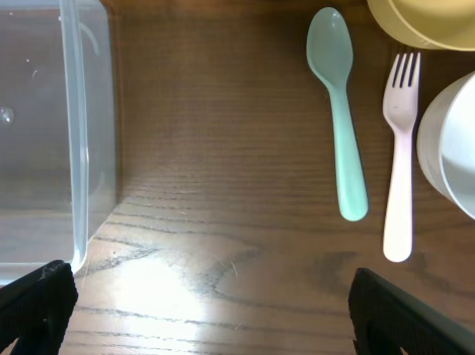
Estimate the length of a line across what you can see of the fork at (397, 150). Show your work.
Physical size: about 16.1 cm
Endpoints: (393, 261), (402, 55)
Size in the image = sqrt((402 - 393)^2 + (261 - 55)^2) = 206 px
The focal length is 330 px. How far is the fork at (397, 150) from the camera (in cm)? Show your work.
Depth = focal length * physical size / size in the image = 330 * 16.1 / 206 = 25.8 cm
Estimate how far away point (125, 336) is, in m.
0.28
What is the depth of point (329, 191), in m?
0.26
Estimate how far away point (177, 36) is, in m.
0.25
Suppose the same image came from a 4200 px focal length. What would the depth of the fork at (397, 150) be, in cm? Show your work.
Depth = focal length * physical size / size in the image = 4200 * 16.1 / 206 = 328.3 cm
